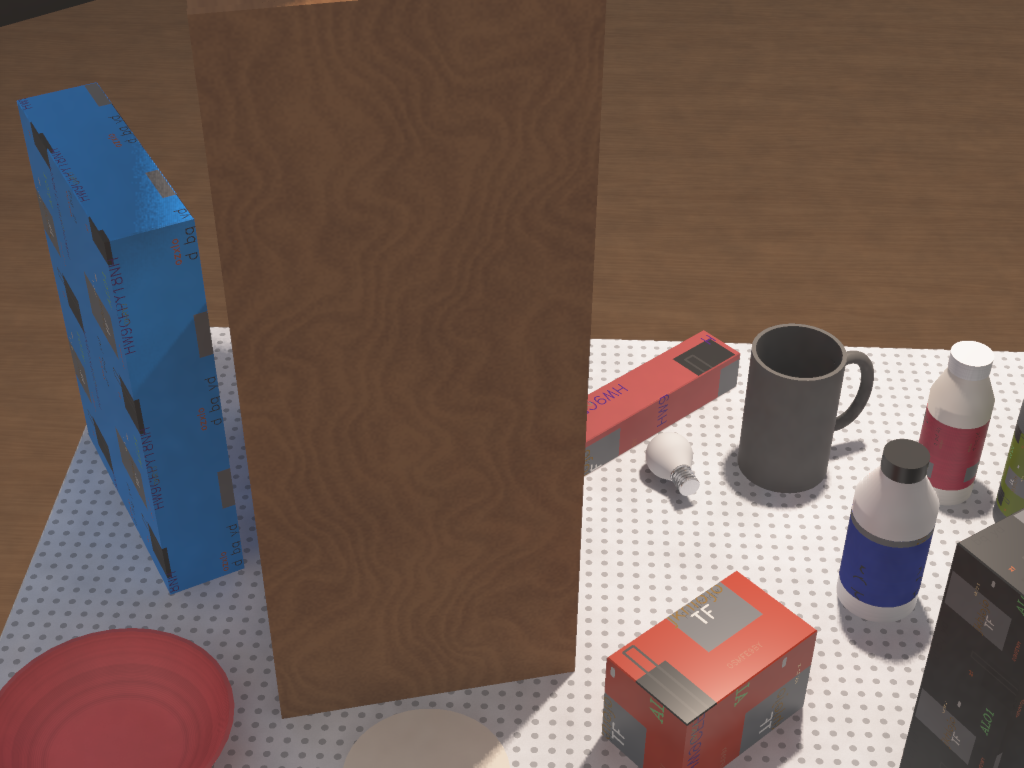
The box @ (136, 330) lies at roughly 37 inches from the camera.
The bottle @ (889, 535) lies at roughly 40 inches from the camera.
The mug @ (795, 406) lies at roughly 44 inches from the camera.
